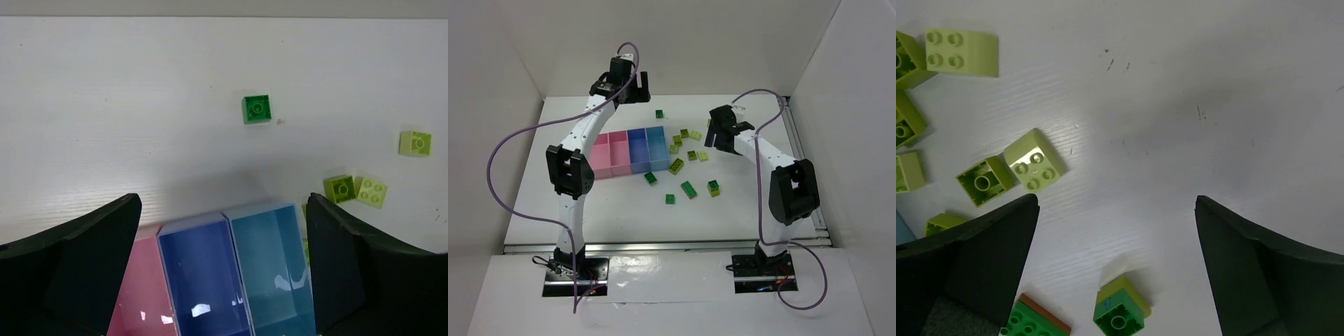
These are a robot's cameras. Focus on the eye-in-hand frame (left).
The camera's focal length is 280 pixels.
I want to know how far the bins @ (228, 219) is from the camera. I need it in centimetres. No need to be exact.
30 cm
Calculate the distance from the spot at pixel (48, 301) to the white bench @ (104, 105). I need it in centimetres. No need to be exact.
31 cm
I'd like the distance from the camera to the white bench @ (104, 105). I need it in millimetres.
344 mm
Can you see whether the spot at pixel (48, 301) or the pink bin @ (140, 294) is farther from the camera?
The pink bin @ (140, 294)
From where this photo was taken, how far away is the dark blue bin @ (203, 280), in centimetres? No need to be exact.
35 cm
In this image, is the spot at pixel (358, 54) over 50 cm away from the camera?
No
